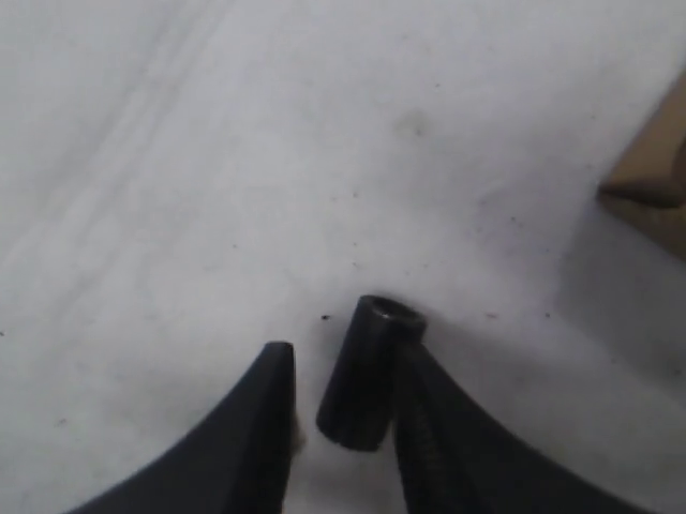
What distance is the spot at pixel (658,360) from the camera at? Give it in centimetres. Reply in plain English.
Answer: I'd say 13.5 centimetres.
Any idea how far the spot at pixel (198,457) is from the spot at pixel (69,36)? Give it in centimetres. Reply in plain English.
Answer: Roughly 11.8 centimetres in a straight line.
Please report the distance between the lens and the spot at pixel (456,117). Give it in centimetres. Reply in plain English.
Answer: About 13.3 centimetres.
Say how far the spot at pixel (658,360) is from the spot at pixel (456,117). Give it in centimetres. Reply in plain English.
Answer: I'd say 8.1 centimetres.
